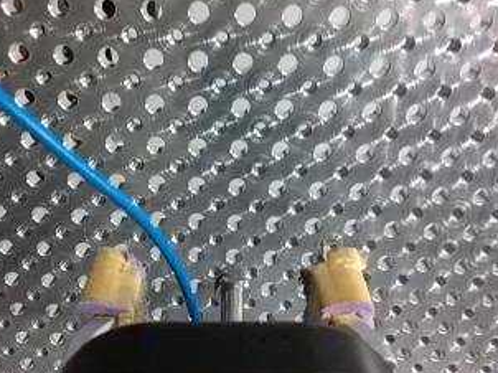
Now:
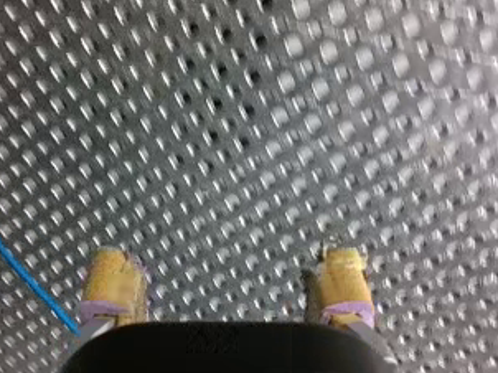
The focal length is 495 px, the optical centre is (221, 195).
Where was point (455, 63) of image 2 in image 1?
out of view
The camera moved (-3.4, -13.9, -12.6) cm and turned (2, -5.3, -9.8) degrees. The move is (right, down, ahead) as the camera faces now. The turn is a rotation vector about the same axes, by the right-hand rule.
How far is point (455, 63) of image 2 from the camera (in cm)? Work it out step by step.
Same point in image 1: out of view, so can't triangulate
Depth ≈ 26.9 cm
